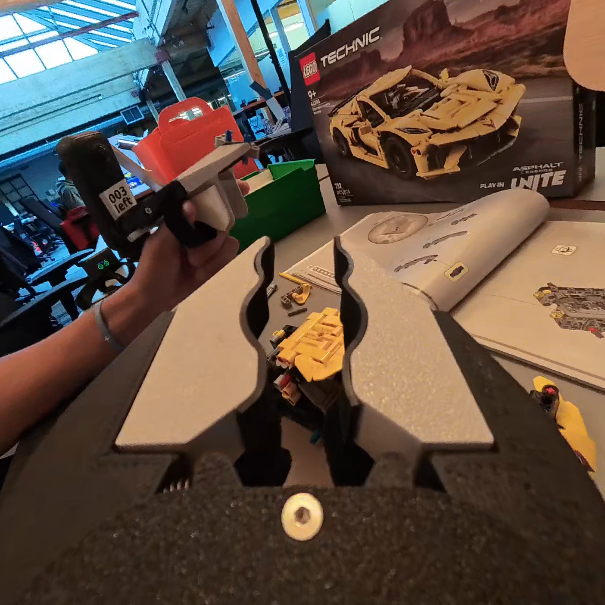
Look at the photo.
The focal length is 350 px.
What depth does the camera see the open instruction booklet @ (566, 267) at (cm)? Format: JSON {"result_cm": 28.8}
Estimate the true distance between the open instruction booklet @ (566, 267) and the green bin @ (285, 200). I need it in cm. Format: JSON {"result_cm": 43.7}
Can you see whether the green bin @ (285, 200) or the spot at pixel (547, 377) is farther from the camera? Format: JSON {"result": "green bin @ (285, 200)"}
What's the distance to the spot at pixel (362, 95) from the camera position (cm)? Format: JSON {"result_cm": 48.8}
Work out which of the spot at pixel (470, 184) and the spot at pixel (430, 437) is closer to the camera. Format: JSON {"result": "spot at pixel (430, 437)"}
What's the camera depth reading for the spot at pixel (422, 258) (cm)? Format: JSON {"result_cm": 32.8}
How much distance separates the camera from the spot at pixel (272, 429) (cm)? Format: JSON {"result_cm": 26.5}
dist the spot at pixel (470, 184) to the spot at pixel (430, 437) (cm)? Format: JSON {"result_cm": 46.8}
